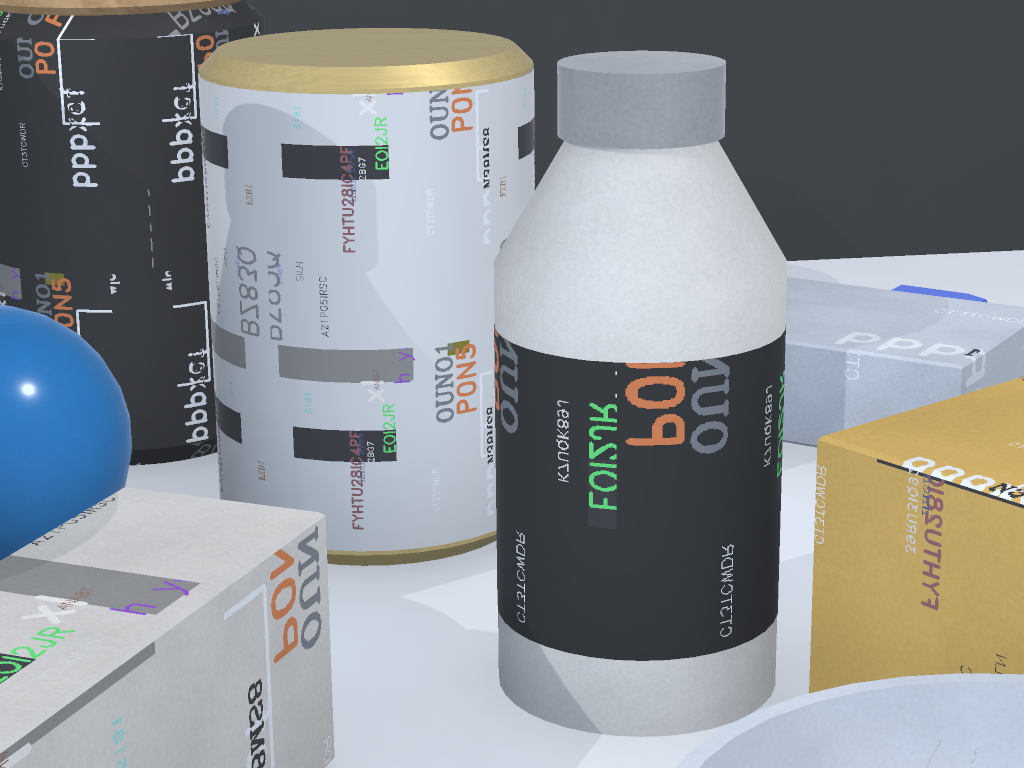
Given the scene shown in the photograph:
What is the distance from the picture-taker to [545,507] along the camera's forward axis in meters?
0.377

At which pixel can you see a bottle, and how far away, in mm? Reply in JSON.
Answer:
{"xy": [639, 413], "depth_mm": 365}

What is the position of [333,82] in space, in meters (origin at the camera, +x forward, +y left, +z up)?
(0.432, 0.037, 0.062)

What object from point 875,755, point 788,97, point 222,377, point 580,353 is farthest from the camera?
point 788,97

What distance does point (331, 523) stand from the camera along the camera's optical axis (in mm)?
459

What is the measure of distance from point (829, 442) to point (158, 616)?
119mm

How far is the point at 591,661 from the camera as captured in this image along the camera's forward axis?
1.247 ft

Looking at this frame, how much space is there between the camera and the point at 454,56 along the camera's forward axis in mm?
448

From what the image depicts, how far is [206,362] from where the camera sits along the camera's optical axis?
20.75 inches

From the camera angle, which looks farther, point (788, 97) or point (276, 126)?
point (788, 97)

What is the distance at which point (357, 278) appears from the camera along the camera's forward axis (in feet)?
1.451

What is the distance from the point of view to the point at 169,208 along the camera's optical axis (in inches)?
20.15

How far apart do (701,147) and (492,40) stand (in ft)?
0.379

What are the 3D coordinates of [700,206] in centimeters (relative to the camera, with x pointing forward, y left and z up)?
(36.5, -3.3, 3.1)

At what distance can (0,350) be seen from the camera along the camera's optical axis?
433 millimetres

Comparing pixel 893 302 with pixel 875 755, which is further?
pixel 893 302

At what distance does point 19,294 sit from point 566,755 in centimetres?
21.6

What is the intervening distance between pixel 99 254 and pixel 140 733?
0.733 ft
